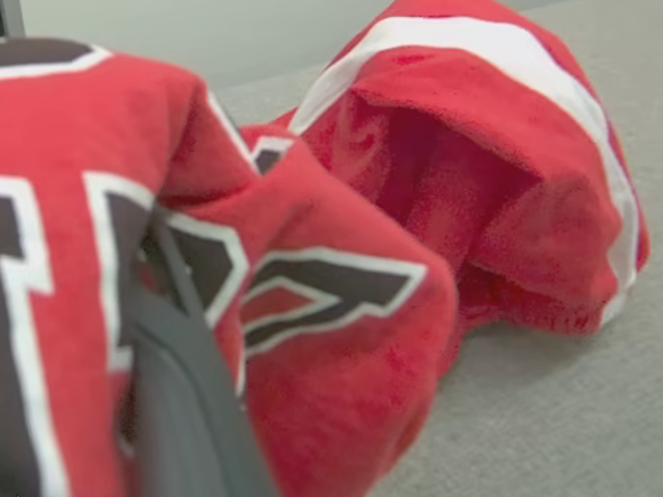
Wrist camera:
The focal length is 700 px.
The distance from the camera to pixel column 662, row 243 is 0.389 metres.
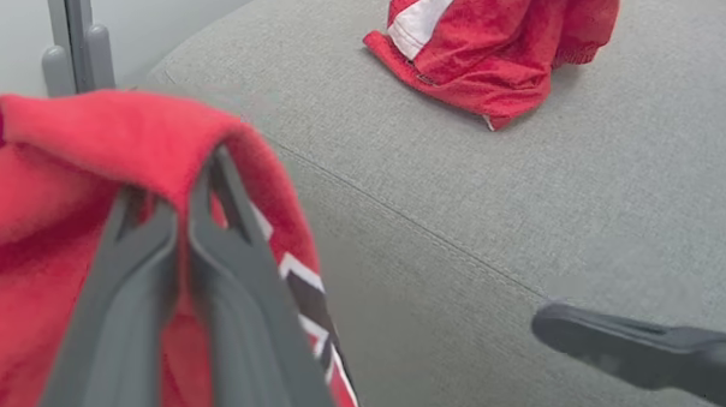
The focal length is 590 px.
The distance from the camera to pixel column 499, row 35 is 0.487 metres.
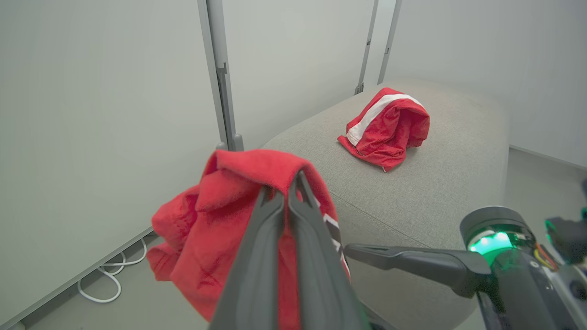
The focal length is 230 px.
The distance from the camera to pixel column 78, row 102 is 0.439 metres.
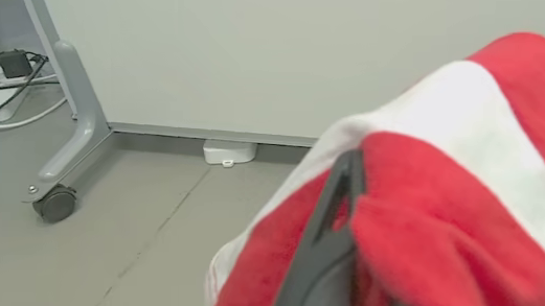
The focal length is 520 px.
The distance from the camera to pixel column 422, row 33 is 0.676 metres.
